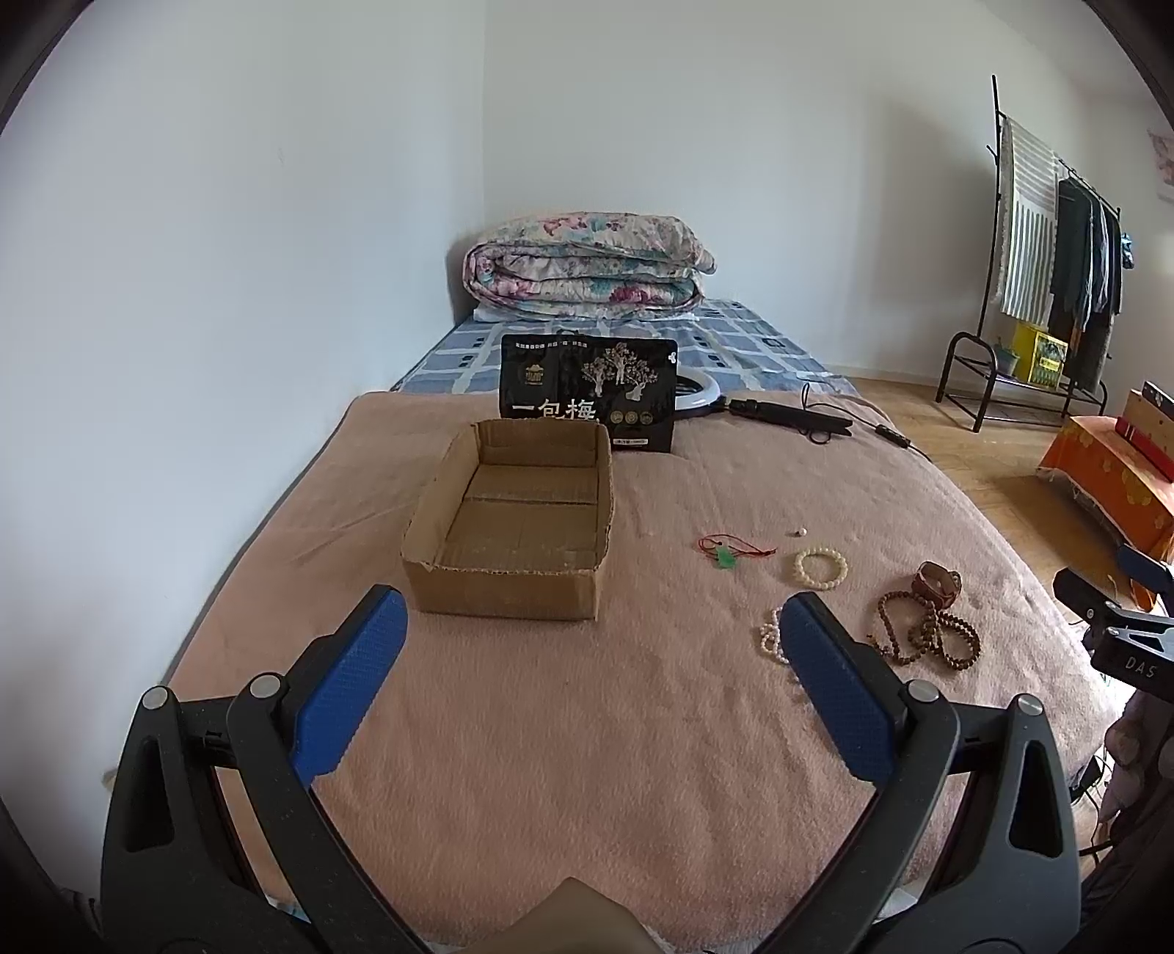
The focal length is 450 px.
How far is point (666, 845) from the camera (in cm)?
20.1
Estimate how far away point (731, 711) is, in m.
0.286
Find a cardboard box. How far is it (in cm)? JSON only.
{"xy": [511, 525], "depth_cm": 46.5}
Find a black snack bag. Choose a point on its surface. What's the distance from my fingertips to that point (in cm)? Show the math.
Where the fingertips would meet: pixel (588, 581), depth ≈ 13.1 cm
Black snack bag: pixel (617, 382), depth ≈ 58.6 cm
Ahead = object depth - fingertip depth = 58.6 - 13.1 = 45.5 cm
Right of the fingertips ≈ 3.7 cm
Down from the fingertips ≈ -14.1 cm
Straight-line distance = sqrt(ahead^2 + right^2 + down^2) = sqrt(45.5^2 + 3.7^2 + (-14.1)^2) = 47.8 cm
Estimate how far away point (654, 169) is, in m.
1.455
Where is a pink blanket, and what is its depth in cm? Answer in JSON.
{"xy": [637, 753], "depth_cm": 26.2}
